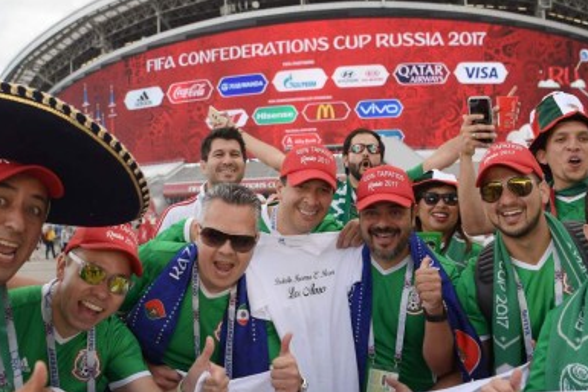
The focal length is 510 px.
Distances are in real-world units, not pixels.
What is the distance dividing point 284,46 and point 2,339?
32.3 meters

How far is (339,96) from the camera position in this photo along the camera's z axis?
104ft

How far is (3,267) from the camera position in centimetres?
205

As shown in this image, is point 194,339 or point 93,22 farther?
point 93,22

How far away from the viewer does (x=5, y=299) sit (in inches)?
92.9

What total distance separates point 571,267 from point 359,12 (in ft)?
106

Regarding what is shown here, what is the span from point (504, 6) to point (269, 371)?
131ft

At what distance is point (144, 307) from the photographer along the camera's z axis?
10.2 ft

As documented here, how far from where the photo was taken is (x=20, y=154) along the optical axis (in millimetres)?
2240

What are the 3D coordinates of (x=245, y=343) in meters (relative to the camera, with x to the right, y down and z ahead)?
(-0.30, 0.90, 3.06)

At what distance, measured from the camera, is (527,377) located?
8.22ft

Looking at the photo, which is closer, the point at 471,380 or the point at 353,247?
the point at 471,380

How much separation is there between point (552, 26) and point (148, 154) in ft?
91.5

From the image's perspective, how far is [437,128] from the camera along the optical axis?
31.2 m

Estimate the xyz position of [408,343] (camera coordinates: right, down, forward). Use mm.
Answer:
(726, 939, 3183)

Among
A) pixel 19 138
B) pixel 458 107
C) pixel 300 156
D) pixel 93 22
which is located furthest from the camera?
pixel 93 22

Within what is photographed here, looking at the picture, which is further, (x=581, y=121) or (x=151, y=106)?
(x=151, y=106)

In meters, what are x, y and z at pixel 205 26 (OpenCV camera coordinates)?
(-5.94, -11.35, 35.28)

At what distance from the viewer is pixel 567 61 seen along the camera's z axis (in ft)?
109

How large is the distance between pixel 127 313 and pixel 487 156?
8.08ft

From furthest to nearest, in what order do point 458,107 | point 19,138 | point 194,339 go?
point 458,107, point 194,339, point 19,138

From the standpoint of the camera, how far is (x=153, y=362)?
10.1 feet

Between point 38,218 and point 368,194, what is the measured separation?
6.23 feet
